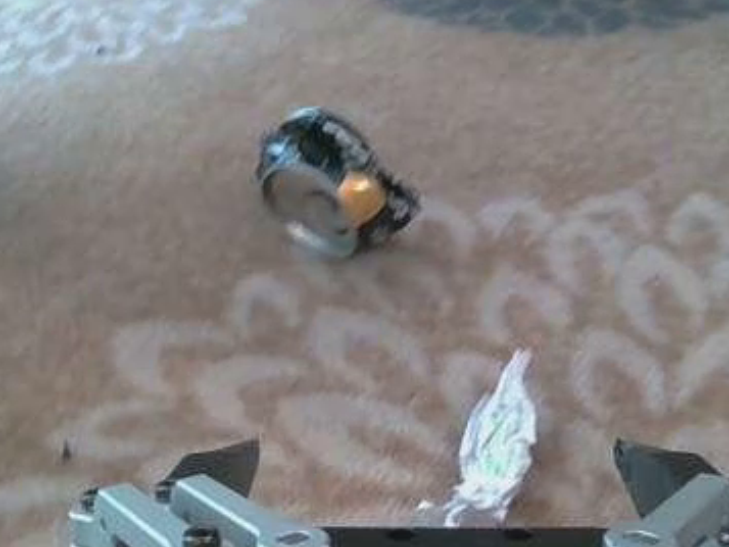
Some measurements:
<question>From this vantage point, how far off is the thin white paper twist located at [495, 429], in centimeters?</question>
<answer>Looks like 27.0 cm.</answer>
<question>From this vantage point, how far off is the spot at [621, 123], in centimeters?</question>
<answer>Looks like 46.7 cm.</answer>
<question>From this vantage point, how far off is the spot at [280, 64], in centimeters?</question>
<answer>Looks like 58.5 cm.</answer>
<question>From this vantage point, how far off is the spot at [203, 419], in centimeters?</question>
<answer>Looks like 30.4 cm.</answer>
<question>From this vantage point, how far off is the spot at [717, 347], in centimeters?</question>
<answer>Looks like 30.6 cm.</answer>
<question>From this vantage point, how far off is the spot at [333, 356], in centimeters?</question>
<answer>Looks like 32.5 cm.</answer>
